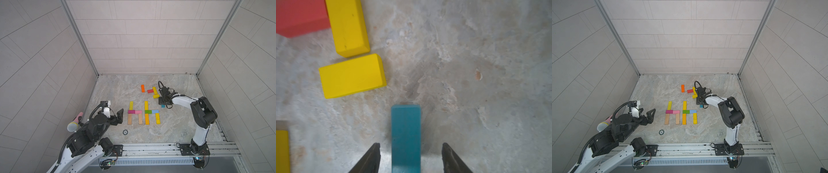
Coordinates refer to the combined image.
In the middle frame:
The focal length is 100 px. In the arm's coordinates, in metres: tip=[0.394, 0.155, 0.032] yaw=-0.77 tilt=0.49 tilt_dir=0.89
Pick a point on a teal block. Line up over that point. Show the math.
Teal block: at (406, 134)
Where the gripper would land: (410, 147)
Gap right in the picture ≈ -0.004 m
Gap up in the picture ≈ 0.011 m
Picture right, in the arm's axes = (cos(yaw), sin(yaw)) = (cos(-0.77), sin(-0.77)) = (0.718, -0.696)
Picture up, in the arm's axes = (-sin(yaw), cos(yaw)) = (0.696, 0.718)
Move = gap right × picture right + gap up × picture up = -0.004 × (0.718, -0.696) + 0.011 × (0.696, 0.718) = (0.005, 0.011) m
Target = tip + move = (0.394, 0.155) + (0.005, 0.011) = (0.399, 0.166) m
Length of the move = √(0.005² + 0.011²) = 0.012 m
Lined up to begin with (within 0.02 m)? 0.012 < 0.02, so yes
